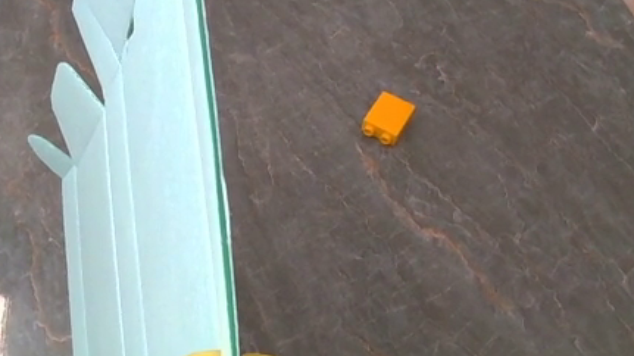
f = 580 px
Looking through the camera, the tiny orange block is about 494 millimeters away.
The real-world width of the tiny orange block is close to 35 millimeters.
